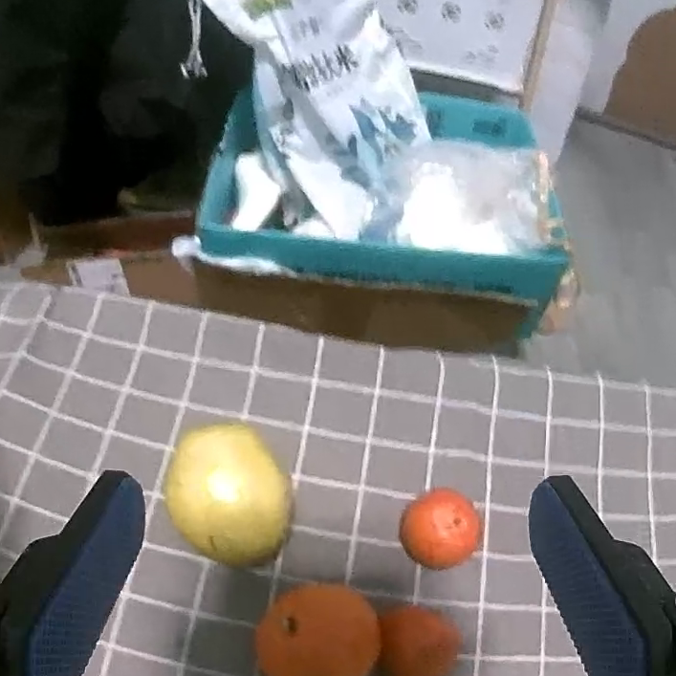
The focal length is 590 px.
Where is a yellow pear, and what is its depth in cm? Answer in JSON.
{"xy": [229, 494], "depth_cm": 28.6}
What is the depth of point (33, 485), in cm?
31.8
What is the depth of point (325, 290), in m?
0.556
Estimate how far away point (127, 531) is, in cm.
9.8
